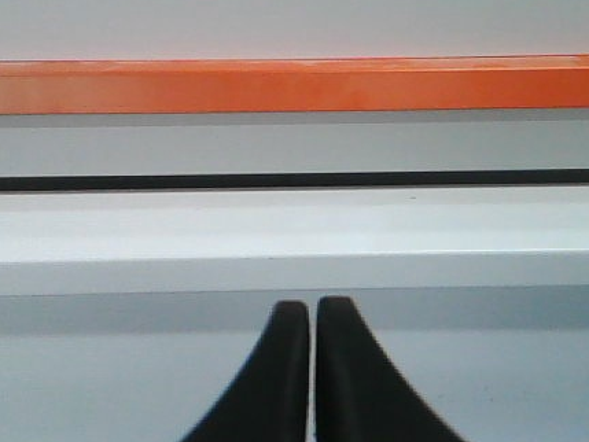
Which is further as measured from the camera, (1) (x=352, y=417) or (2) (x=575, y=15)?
(2) (x=575, y=15)

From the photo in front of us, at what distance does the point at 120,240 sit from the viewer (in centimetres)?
32.0

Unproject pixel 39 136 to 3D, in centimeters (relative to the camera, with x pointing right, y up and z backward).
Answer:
(-12.9, 4.3, -34.6)

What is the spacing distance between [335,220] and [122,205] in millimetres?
106

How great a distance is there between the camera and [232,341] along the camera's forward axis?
1.110 ft

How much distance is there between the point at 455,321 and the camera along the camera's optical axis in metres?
0.331

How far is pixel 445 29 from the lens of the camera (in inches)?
12.33

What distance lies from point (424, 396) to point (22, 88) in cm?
25.1

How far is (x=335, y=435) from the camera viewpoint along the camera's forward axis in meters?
0.084

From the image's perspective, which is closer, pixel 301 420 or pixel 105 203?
pixel 301 420

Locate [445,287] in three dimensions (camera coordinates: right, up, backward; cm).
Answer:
(7.0, -3.1, -31.8)

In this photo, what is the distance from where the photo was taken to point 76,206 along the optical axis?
33.9 cm

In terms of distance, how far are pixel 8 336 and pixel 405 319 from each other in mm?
192

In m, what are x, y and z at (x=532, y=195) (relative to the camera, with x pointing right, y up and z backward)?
(0.118, 0.013, -0.336)

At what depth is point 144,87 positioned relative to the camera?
1.079ft

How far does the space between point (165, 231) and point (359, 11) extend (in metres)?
0.138

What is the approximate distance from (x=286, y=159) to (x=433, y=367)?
129 mm

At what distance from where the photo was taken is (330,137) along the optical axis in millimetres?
340

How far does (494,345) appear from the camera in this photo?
341 mm

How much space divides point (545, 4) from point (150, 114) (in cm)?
19.8
